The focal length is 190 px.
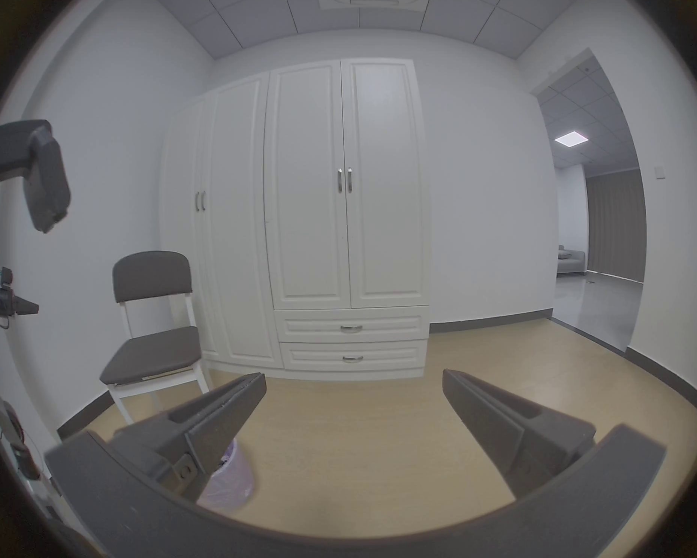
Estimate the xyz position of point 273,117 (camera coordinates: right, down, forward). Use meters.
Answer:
(-0.383, -0.816, 0.773)

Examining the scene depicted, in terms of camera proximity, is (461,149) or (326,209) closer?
(326,209)

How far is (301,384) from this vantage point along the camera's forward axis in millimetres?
1018

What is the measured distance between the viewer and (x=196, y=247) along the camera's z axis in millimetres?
920

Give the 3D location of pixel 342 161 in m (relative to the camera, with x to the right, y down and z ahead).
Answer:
(-0.028, -0.539, 0.813)

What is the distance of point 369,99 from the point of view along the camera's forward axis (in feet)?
2.414

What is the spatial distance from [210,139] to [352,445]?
1.648 m

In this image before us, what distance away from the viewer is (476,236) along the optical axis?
4.456 feet

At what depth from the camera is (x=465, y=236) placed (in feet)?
4.487

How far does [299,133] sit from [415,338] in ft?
3.854

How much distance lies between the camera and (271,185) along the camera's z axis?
84.6 centimetres

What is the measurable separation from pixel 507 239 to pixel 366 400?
163.4 centimetres

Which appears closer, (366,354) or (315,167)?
(315,167)

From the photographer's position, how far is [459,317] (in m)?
1.493

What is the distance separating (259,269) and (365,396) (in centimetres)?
84.5

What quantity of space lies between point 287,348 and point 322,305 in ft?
1.084

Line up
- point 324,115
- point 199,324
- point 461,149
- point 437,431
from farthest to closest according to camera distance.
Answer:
point 461,149
point 199,324
point 324,115
point 437,431

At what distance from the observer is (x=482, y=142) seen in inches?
46.69

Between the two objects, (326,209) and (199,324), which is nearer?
(326,209)

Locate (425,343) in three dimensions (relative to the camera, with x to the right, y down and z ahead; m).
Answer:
(0.408, 0.339, 0.956)

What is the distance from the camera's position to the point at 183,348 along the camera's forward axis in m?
0.548

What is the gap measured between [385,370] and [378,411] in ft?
0.795

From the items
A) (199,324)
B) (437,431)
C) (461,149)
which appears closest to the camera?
(437,431)
